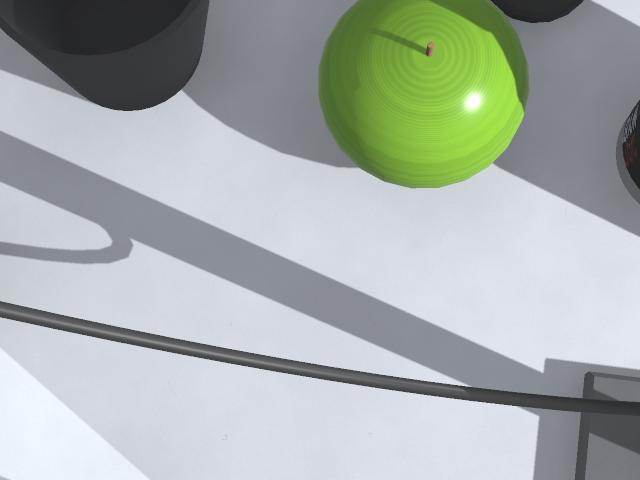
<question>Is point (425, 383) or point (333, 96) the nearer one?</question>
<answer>point (425, 383)</answer>
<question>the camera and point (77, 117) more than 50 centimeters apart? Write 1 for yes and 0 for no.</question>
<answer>1</answer>
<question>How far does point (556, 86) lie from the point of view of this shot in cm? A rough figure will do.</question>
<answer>66</answer>
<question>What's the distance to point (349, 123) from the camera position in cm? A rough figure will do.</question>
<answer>60</answer>
